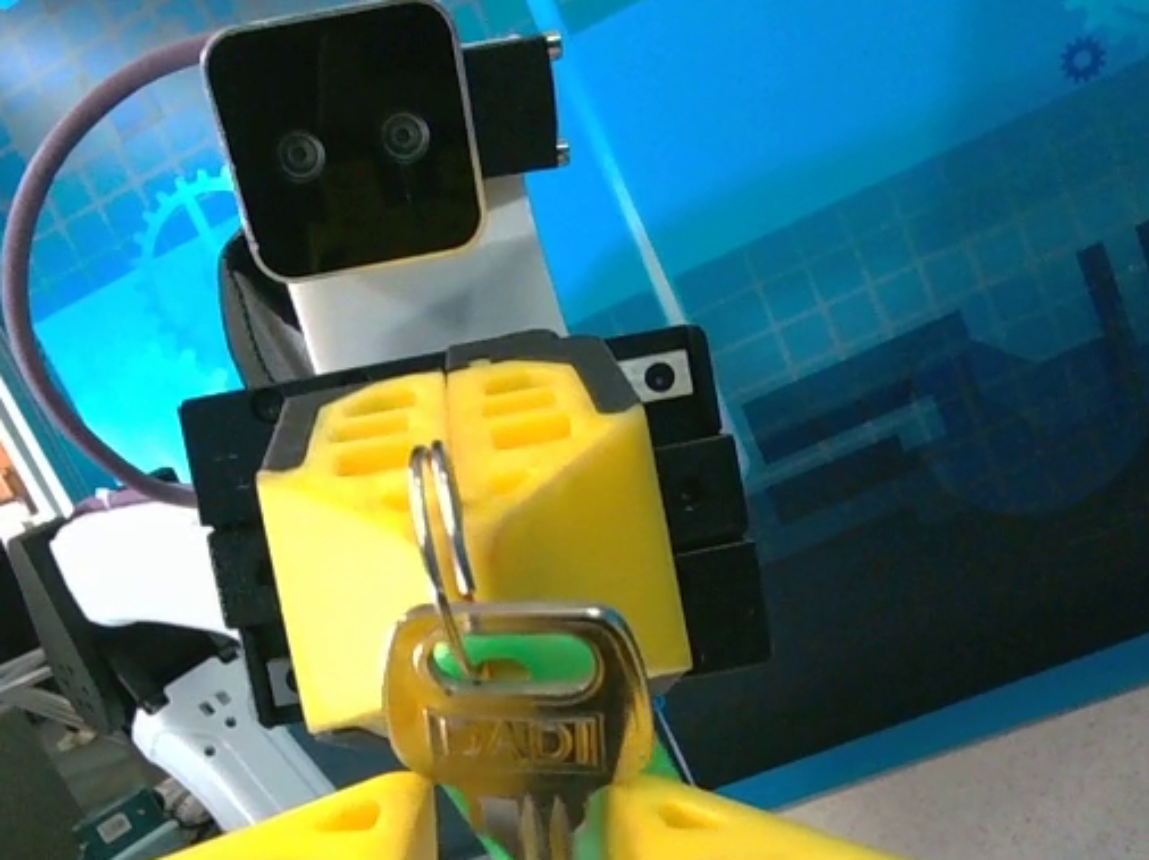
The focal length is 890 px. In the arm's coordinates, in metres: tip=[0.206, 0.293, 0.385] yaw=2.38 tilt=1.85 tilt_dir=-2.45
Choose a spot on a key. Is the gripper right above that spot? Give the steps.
Key: pixel (527, 747)
Going straight down, the gripper lands at: (516, 815)
Error right in the image ≈ 0.005 m
Error up in the image ≈ -0.009 m (measured in the arm's xy plane; from this camera angle, the point appears above the landing spot)
Image right, in the arm's axes = (cos(yaw), sin(yaw)) = (cos(2.38), sin(2.38)) = (-0.724, 0.690)
Image up, in the arm's axes = (-sin(yaw), cos(yaw)) = (-0.690, -0.724)
Move = error right × image right + error up × image up = 0.005 × (-0.724, 0.690) + (-0.009) × (-0.690, -0.724) = (0.003, 0.010) m
Target = tip + move = (0.206, 0.293) + (0.003, 0.010) = (0.209, 0.303) m
Length of the move = √(0.003² + 0.010²) = 0.010 m
Lined up (within 0.02 m)? 0.010 < 0.02, so yes
